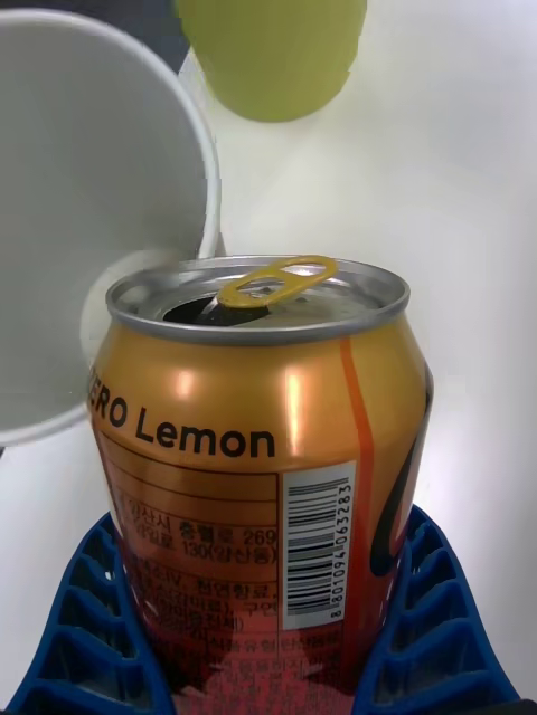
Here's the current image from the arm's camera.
- Is the distance from the camera to the green bin at pixel (x=272, y=50) greater than the distance to the spot at (x=340, y=97)? (Y/N)
- N.
- Camera-to-spot at (x=401, y=115) range?
- Roughly 44.5cm.
- Can you measure the spot at (x=401, y=115) to the green bin at pixel (x=272, y=50)?
- Roughly 16.4cm.
- please estimate depth for the spot at (x=22, y=298)
- Roughly 33.7cm.
- Please tell me the depth of the spot at (x=471, y=306) as seen from the camera.
- Roughly 41.2cm.
- What's the distance to the spot at (x=500, y=589) from the camera position?
- Roughly 37.6cm.
